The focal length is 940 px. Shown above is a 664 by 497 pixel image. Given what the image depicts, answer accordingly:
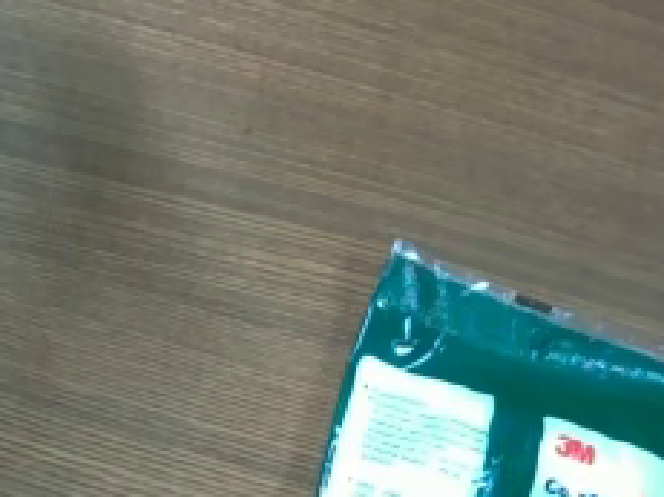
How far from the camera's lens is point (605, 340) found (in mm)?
379

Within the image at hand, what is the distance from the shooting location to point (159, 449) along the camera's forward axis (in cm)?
33.3

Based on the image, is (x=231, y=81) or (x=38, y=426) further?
(x=231, y=81)

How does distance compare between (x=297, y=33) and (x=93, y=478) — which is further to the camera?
(x=297, y=33)

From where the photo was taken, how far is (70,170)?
35.0 cm

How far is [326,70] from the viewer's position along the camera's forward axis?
388 mm

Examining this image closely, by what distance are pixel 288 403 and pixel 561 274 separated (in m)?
0.12

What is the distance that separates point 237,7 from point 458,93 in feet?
0.33

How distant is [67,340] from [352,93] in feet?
0.50

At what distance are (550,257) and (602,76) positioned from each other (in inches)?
3.51

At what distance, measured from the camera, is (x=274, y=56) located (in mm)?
383

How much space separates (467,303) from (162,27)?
16.4cm

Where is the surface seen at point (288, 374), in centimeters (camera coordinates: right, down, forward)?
(-1.7, 4.7, 35.1)

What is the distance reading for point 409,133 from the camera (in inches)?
15.33

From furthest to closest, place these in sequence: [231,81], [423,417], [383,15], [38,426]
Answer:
1. [383,15]
2. [231,81]
3. [423,417]
4. [38,426]

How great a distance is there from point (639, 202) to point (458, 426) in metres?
0.13

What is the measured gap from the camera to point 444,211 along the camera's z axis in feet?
1.26

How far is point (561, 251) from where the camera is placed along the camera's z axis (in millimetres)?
393

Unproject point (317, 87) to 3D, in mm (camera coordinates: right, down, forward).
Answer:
(-7, -67, 385)

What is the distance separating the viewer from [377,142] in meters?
0.39

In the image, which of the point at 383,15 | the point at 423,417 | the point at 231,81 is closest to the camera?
the point at 423,417

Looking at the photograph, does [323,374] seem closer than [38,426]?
No

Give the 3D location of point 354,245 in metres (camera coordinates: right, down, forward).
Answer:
(0.008, -0.001, 0.371)
